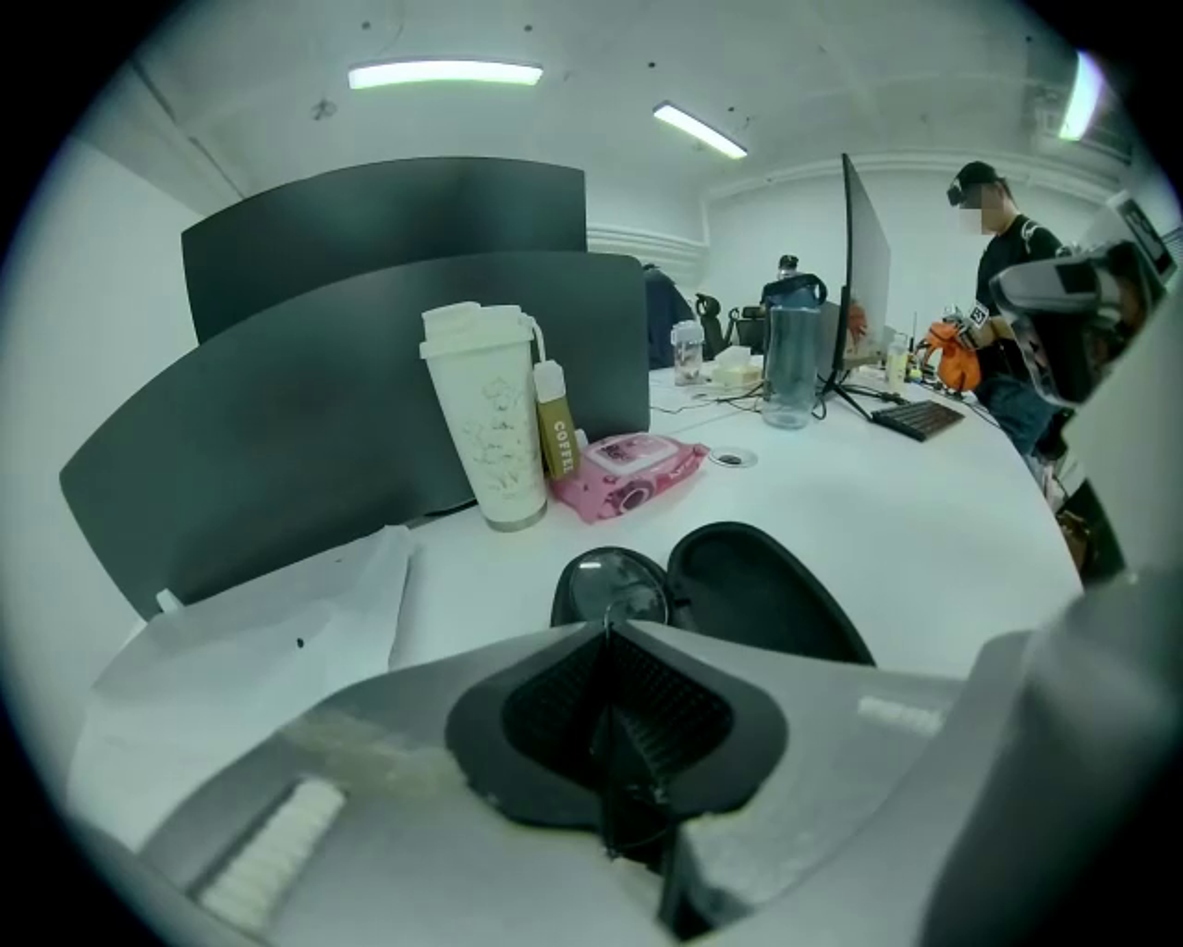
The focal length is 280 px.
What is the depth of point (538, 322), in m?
0.257
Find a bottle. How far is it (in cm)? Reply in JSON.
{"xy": [688, 337], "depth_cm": 67.9}
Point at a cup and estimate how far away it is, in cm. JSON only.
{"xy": [474, 350], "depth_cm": 16.9}
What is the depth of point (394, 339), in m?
0.199
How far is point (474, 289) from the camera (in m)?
0.215
